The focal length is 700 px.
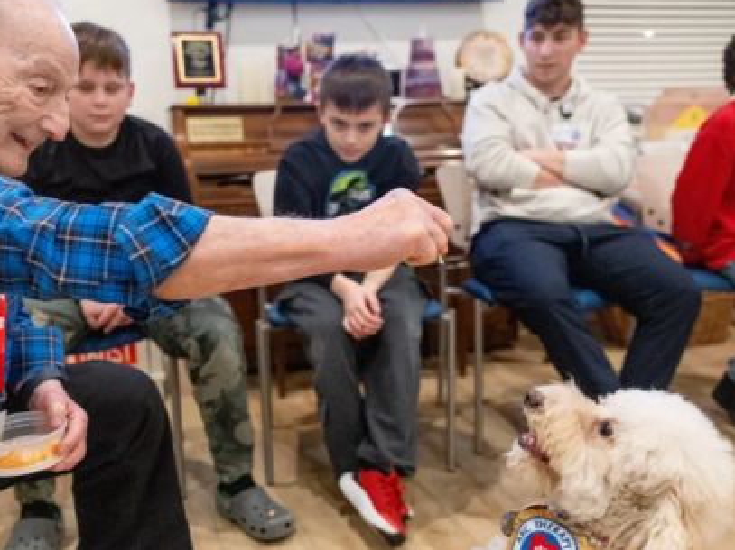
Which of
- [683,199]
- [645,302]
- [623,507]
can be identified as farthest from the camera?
[683,199]

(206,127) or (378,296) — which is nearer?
(378,296)

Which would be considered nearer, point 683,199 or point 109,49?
point 109,49

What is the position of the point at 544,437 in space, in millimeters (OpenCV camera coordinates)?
(287, 267, 1181)

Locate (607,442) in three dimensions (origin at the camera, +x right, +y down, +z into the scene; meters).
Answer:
(0.38, 0.27, 1.16)

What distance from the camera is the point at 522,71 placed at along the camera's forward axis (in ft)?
7.95

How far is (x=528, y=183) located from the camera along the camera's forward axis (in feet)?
7.42

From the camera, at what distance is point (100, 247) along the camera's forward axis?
68cm

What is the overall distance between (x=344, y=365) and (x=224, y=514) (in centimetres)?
54

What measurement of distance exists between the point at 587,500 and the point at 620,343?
2.57 metres

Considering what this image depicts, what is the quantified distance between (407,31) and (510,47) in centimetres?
55

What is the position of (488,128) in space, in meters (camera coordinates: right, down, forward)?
(0.39, -0.47, 2.32)

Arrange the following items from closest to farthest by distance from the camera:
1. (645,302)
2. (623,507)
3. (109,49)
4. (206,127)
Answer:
(623,507) → (109,49) → (645,302) → (206,127)

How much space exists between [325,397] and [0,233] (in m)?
1.32

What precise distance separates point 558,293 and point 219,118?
192 centimetres

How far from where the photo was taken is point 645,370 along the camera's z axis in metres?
2.12

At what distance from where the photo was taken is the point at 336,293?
195 cm

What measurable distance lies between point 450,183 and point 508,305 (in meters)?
0.83

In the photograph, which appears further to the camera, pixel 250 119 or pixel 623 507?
pixel 250 119

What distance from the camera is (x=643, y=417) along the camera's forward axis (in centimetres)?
115

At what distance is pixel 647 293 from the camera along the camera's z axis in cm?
214

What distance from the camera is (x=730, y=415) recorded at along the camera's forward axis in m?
2.62

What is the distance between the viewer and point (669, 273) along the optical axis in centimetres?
216
